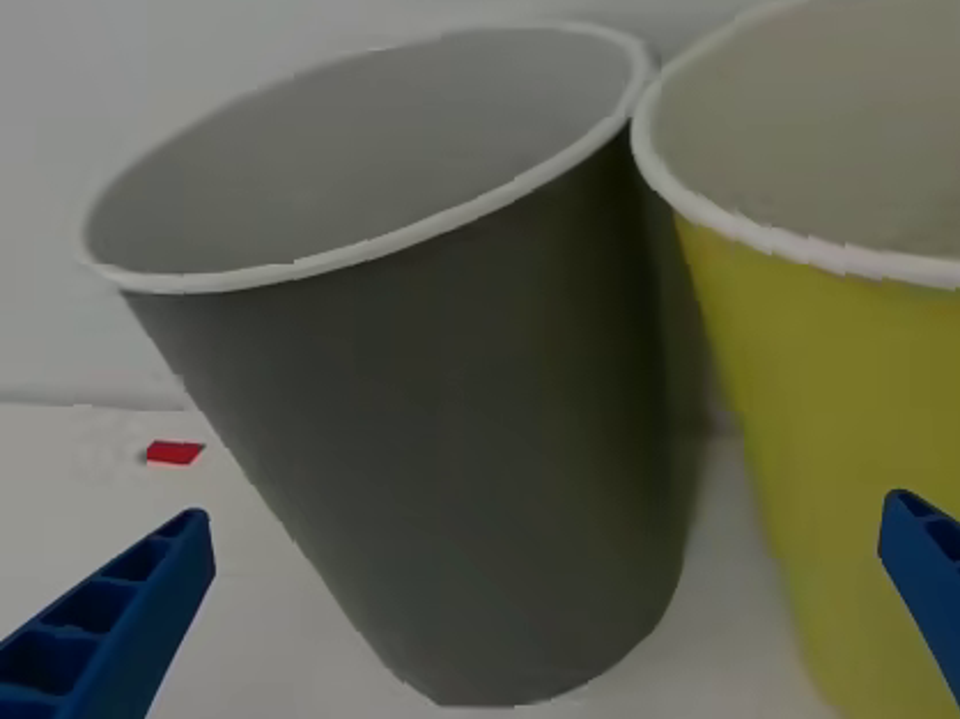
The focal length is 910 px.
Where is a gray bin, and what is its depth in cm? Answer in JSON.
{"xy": [442, 327], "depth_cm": 25.4}
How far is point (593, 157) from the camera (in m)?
0.260
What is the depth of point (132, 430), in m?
0.615
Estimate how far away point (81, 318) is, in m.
0.599
